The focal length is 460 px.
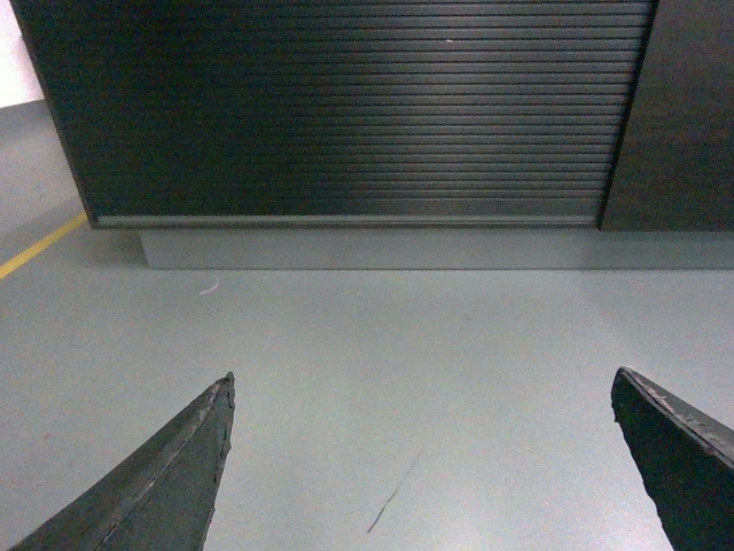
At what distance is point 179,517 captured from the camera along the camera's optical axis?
0.078 meters

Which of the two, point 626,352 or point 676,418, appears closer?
point 676,418

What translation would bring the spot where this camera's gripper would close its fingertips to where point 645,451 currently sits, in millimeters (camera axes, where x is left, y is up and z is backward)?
(-40, -7, 16)

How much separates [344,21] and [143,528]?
1.033m

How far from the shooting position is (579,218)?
110.8cm

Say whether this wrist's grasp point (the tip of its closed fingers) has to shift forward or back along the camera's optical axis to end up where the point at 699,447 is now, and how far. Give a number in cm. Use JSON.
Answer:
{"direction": "back", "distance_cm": 2.6}

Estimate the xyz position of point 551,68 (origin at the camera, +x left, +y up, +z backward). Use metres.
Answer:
(-0.359, 0.450, -0.958)

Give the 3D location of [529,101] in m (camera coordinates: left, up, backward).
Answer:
(-0.325, 0.394, -0.991)

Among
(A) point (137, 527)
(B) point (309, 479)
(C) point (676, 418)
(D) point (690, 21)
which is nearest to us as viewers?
(A) point (137, 527)

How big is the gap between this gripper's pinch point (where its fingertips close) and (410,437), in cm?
72.6

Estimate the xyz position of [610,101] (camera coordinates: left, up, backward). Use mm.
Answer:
(-492, 390, -980)

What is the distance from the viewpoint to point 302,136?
3.451 ft

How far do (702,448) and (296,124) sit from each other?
3.494 feet

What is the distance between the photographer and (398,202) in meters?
1.115

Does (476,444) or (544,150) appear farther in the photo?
(544,150)

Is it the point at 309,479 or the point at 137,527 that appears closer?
the point at 137,527

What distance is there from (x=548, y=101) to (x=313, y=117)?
50.7 centimetres

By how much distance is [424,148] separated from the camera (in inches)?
41.38

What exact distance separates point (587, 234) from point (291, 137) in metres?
0.773

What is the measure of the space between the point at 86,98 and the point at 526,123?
0.976 metres

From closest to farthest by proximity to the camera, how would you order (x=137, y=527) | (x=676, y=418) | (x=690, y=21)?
1. (x=137, y=527)
2. (x=676, y=418)
3. (x=690, y=21)

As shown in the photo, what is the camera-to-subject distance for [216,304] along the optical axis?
1.156 metres

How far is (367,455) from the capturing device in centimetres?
75.7

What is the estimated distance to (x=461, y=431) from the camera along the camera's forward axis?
2.622 feet

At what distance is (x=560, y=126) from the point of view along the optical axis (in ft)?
3.318

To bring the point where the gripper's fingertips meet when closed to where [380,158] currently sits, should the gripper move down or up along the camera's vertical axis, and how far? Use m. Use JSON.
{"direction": "up", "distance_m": 0.315}

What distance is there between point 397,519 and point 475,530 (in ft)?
0.357
